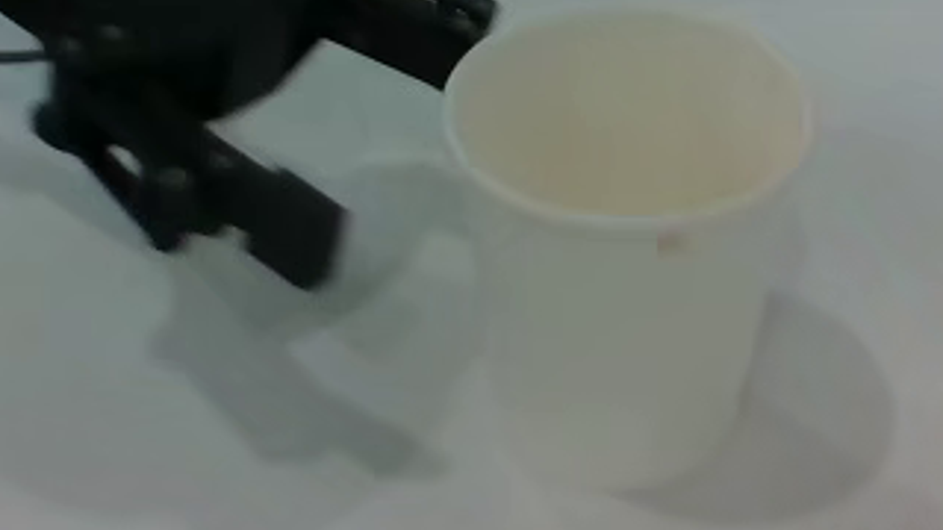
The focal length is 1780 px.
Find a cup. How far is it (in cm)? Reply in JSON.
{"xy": [632, 242], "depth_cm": 32.7}
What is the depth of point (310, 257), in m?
0.35
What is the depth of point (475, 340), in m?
0.43
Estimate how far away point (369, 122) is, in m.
0.50
